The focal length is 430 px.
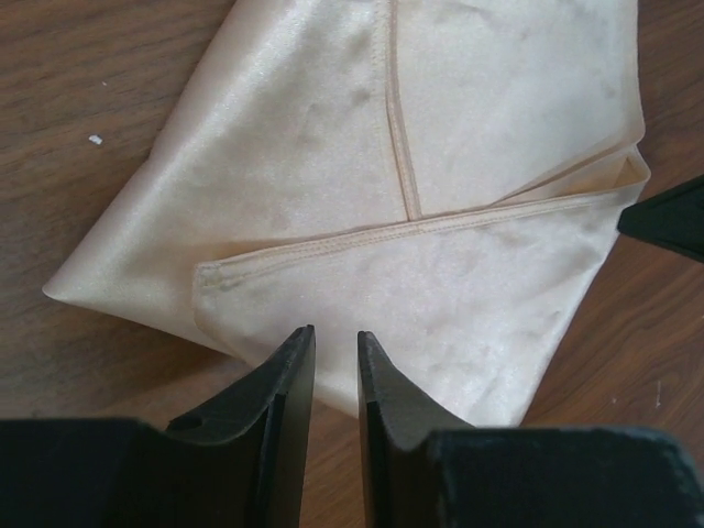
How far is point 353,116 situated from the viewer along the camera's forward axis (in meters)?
0.189

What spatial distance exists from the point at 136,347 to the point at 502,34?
0.230 meters

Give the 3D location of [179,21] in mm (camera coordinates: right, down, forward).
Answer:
(-66, -91, 157)

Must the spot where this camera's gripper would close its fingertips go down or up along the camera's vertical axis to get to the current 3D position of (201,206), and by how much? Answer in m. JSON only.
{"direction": "up", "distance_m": 0.046}

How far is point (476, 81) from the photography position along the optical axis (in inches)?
8.66

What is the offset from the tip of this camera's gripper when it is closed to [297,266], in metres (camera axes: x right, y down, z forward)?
(-0.018, -0.025, 0.031)

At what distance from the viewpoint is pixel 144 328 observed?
16.6 cm

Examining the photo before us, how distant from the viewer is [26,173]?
142 millimetres

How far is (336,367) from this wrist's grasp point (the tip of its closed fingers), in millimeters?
50

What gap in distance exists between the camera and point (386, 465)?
44mm

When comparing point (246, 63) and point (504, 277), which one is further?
point (504, 277)

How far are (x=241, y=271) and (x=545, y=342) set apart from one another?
0.619 feet

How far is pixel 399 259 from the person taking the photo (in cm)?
20.9

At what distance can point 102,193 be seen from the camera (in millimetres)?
153

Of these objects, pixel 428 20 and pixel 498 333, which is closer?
pixel 428 20

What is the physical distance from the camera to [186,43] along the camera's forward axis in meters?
0.159

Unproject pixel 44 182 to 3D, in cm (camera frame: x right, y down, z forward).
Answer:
(-10.8, -2.9, 14.5)

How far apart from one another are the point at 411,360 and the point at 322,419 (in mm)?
53

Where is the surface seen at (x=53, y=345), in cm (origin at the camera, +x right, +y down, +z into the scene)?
(-11.0, 2.8, 15.3)

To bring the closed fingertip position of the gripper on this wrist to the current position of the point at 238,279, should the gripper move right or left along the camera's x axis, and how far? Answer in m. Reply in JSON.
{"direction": "left", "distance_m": 0.038}

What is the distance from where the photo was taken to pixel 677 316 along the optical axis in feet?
1.142

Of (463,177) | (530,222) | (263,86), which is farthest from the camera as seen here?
(530,222)

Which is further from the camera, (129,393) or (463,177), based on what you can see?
(463,177)

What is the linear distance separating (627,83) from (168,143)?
0.285 metres

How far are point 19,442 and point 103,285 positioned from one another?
117 mm

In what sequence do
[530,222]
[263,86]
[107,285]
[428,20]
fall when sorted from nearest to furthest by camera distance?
[107,285] → [263,86] → [428,20] → [530,222]

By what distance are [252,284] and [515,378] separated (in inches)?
6.55
